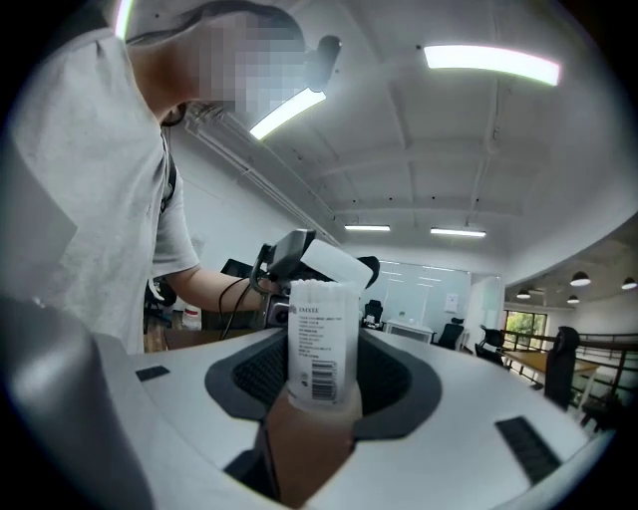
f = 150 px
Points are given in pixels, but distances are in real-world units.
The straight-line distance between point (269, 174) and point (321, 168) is 1191 mm.
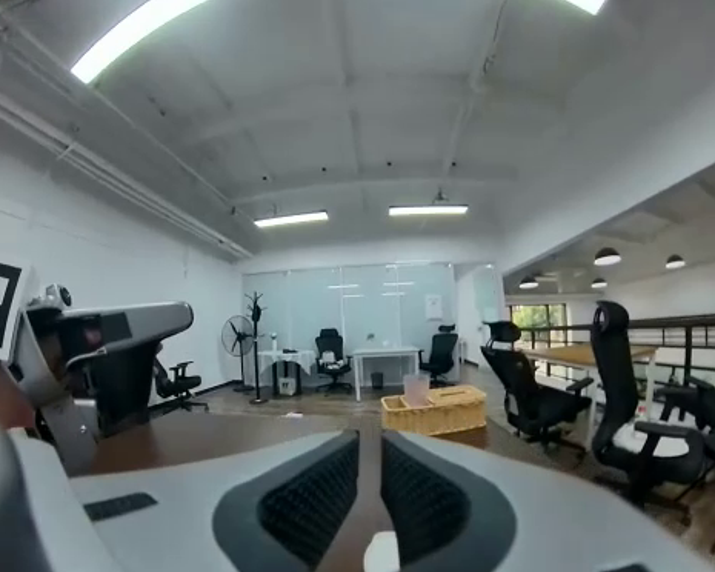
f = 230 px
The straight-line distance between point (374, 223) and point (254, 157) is 2438 mm.
